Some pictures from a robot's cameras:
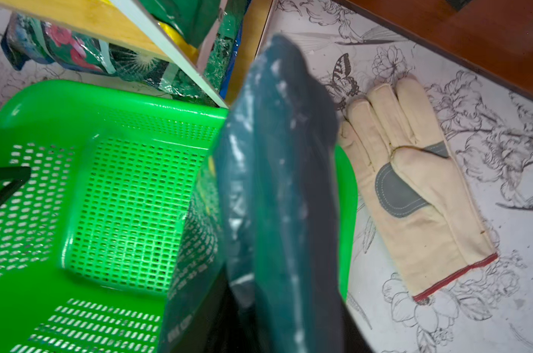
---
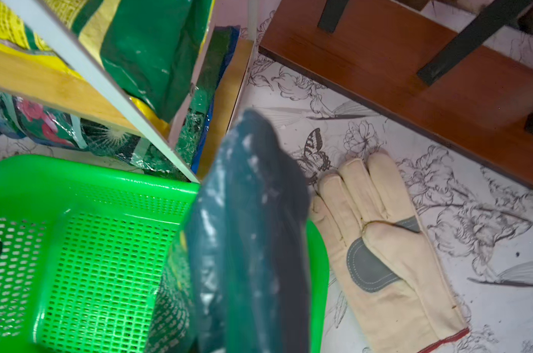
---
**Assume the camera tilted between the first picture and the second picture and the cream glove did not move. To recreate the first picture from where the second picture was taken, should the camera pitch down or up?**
down

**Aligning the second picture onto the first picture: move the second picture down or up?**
up

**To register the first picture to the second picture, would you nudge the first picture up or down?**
down

